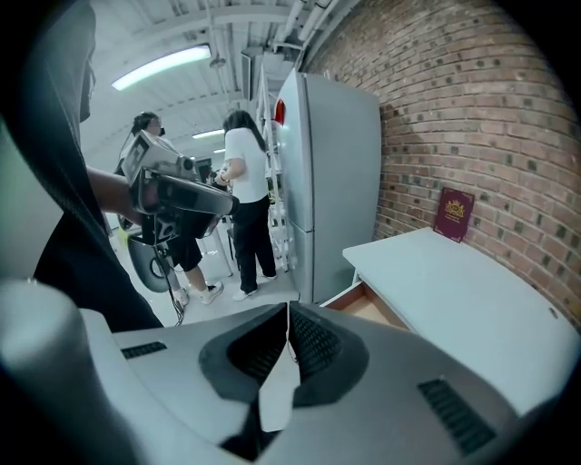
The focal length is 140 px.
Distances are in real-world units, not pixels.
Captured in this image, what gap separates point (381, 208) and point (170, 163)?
110.9 cm

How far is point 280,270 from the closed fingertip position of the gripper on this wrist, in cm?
143.8

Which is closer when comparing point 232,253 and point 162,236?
point 162,236

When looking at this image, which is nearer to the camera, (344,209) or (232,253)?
(344,209)

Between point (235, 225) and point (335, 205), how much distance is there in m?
0.736

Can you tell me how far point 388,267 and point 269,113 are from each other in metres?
1.263

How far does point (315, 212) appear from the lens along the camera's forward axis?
2.381 feet

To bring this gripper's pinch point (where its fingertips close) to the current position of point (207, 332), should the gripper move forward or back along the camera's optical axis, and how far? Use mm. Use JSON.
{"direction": "back", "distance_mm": 51}

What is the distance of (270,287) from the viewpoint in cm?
128.2

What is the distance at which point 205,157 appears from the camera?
423.8 centimetres

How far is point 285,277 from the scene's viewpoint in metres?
1.394

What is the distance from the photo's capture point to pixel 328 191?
697 mm

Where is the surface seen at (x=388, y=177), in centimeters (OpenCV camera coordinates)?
(65.3, -37.6, 76.1)

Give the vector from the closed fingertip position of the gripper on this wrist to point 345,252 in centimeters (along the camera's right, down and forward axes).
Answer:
(19.4, 0.7, 33.3)

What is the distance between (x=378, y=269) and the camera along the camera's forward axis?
0.352 meters

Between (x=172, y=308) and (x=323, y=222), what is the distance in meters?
1.581

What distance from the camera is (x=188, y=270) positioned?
969 mm

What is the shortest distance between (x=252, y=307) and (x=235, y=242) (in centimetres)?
57.1

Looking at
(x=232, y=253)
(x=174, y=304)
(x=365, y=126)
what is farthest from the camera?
(x=232, y=253)

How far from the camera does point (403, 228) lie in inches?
28.58

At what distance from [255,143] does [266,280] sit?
4.008 feet

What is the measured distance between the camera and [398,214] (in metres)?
0.749

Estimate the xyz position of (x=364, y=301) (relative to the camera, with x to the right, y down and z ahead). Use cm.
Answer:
(30.9, 27.7, 49.4)

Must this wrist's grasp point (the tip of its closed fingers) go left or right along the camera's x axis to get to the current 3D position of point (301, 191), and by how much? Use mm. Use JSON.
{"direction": "right", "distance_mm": 70}

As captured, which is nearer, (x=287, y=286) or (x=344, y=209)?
(x=344, y=209)

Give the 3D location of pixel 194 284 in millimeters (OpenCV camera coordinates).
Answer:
(-844, 450, 1040)

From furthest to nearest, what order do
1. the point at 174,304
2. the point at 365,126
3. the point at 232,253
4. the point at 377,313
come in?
the point at 232,253
the point at 174,304
the point at 365,126
the point at 377,313
